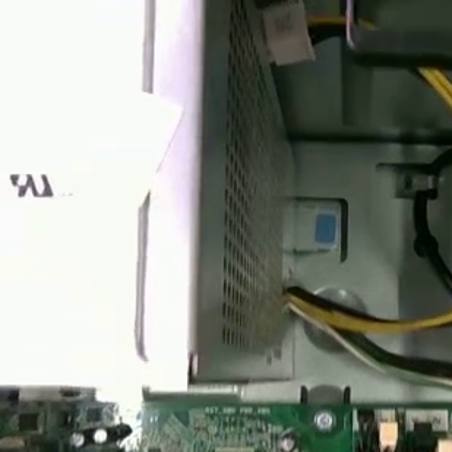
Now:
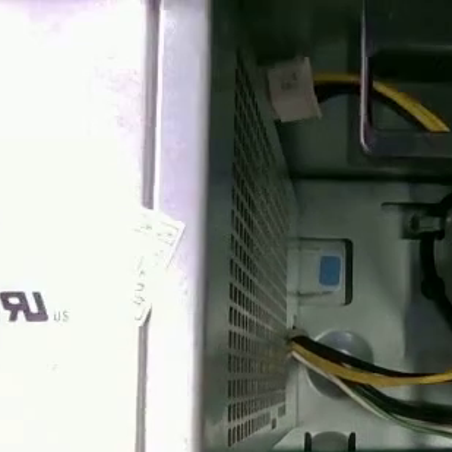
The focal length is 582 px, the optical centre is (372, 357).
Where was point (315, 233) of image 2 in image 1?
[311, 192]
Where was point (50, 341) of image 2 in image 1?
[56, 217]
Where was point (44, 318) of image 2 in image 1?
[50, 195]
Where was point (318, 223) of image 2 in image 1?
[314, 182]
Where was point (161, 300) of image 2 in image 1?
[160, 179]
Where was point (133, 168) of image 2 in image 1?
[135, 58]
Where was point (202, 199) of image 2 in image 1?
[199, 88]
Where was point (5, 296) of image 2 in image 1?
[14, 177]
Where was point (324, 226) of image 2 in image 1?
[319, 185]
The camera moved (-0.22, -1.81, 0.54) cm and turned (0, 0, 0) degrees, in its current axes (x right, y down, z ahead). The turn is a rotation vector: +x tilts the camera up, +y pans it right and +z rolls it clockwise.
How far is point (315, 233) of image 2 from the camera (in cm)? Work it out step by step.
In image 1: (311, 192)
Lens distortion: small
Corrected for the turn = (311, 192) rotated by (0, 0, 0) degrees = (311, 192)
Parallax in y = 192 - 233 = -41 px
Pixels from centre = 192 - 357 = -165 px
Depth = (focal length * move down - pixels from centre * move ahead) / parallax = (582 * (-1.81) - (-165) * 0.54) / (-41) = (-1053.42 - (-89.1)) / (-41) = -964.32 / (-41) = 23.5 cm
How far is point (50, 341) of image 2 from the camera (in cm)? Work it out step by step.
In image 1: (56, 217)
Lens distortion: small
Corrected for the turn = (56, 217) rotated by (0, 0, 0) degrees = (56, 217)
Parallax in y = 217 - 341 = -124 px
Pixels from centre = 217 - 357 = -140 px
Depth = (focal length * move down - pixels from centre * move ahead) / parallax = (582 * (-1.81) - (-140) * 0.54) / (-124) = (-1053.42 - (-75.6)) / (-124) = -977.82 / (-124) = 7.9 cm
